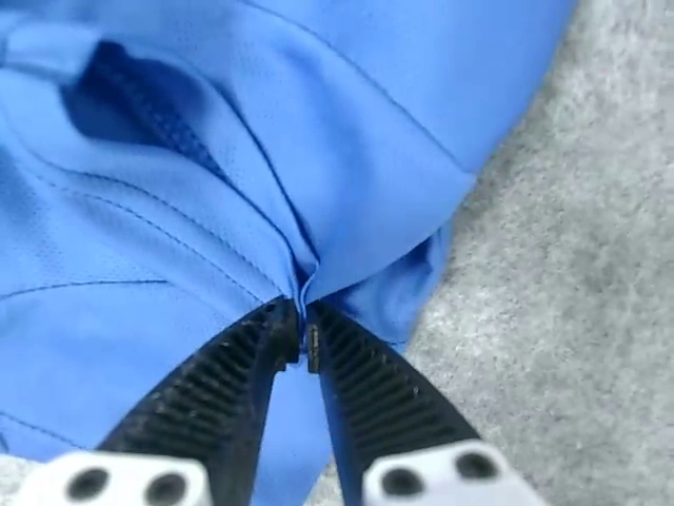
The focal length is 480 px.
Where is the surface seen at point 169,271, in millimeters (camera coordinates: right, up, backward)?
(-45, -7, -132)

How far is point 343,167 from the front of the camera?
4.78 inches

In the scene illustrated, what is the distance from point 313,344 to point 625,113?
95 mm

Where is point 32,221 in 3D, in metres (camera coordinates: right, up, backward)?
(-0.081, 0.007, -0.130)

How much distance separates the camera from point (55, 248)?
132 millimetres

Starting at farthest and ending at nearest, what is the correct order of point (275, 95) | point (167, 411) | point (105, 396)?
point (105, 396)
point (275, 95)
point (167, 411)

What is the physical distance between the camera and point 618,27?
0.11 meters

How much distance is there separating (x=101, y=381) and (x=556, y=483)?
0.15 meters

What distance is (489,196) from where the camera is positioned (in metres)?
0.13

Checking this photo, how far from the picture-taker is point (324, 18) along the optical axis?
109 mm

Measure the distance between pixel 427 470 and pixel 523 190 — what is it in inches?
3.10

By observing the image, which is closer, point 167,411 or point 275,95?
point 167,411

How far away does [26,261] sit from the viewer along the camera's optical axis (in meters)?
0.13

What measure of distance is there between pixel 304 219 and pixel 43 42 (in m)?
0.07

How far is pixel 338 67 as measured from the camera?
11.2 cm

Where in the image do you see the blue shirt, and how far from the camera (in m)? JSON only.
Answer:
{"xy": [212, 158], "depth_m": 0.122}

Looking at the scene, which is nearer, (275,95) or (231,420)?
(231,420)

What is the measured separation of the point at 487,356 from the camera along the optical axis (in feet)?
0.47
